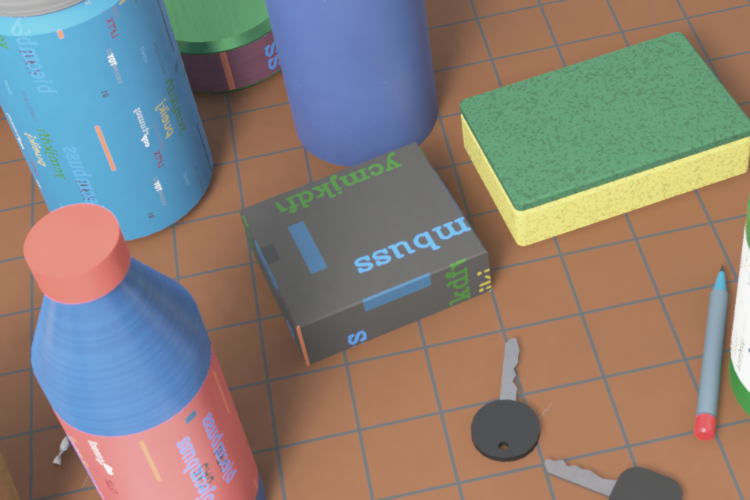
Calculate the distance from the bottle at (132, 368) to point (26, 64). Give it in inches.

That's roughly 7.0 in.

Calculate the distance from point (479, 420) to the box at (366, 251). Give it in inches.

That's roughly 3.5 in.

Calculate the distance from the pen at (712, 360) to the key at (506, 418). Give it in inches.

That's roughly 3.4 in.

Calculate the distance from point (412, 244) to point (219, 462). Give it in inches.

That's roughly 5.6 in.

